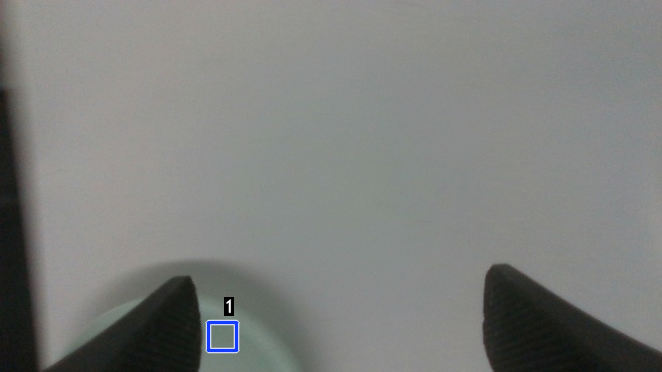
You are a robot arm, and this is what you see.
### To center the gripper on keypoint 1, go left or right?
Confirmed: left.

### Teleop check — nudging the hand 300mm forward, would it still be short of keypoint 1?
No.

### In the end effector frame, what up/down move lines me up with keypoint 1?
It's 144mm down.

